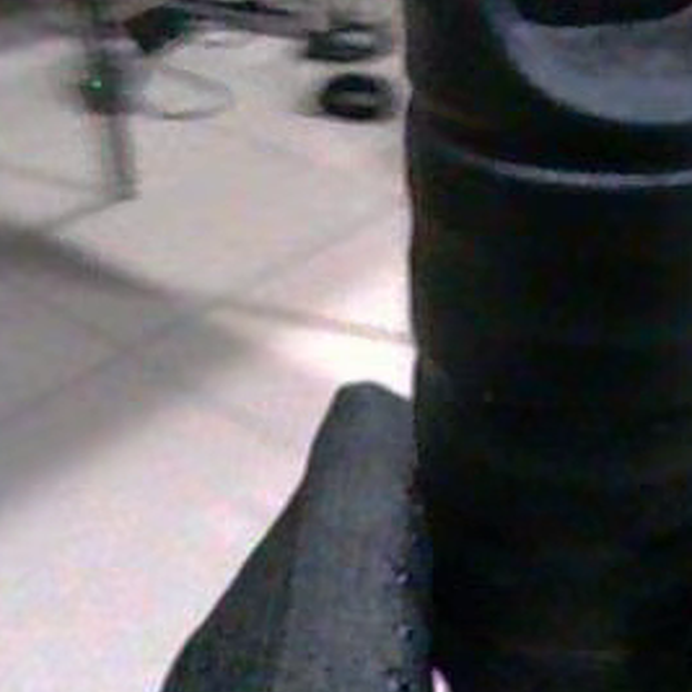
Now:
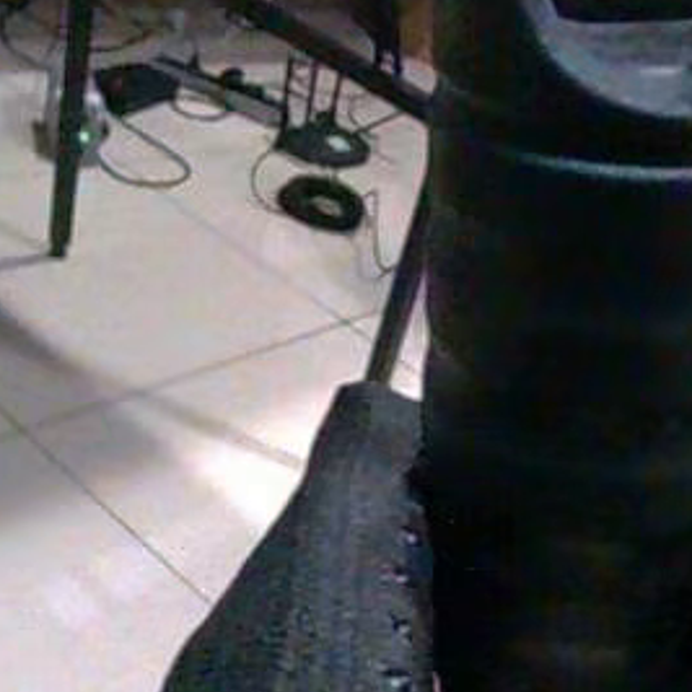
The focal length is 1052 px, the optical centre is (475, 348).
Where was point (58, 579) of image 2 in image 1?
[185, 470]
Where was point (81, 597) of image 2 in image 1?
[209, 482]
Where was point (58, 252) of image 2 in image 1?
[124, 193]
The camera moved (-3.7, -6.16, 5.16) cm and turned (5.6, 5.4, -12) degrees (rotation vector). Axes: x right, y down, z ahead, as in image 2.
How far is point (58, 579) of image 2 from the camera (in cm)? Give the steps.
In image 1: (185, 470)
Lens distortion: small
Without the rotation = (185, 470) rotated by (-5.6, -5.4, 12) degrees = (40, 504)
Shift in y = 504 - 579 = -75 px
Pixels from centre = 504 - 348 = 156 px
Depth = (focal length * move down - pixels from centre * move ahead) / shift = (1052 * (-6.16) - 156 * 5.16) / (-75) = (-6480.32 - 804.96) / (-75) = -7285.28 / (-75) = 97.1 cm
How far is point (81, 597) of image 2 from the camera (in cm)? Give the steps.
In image 1: (209, 482)
Lens distortion: small
Without the rotation = (209, 482) rotated by (-5.6, -5.4, 12) degrees = (62, 521)
Shift in y = 521 - 597 = -76 px
Pixels from centre = 521 - 348 = 173 px
Depth = (focal length * move down - pixels from centre * move ahead) / shift = (1052 * (-6.16) - 173 * 5.16) / (-76) = (-6480.32 - 892.68) / (-76) = -7373 / (-76) = 97.0 cm
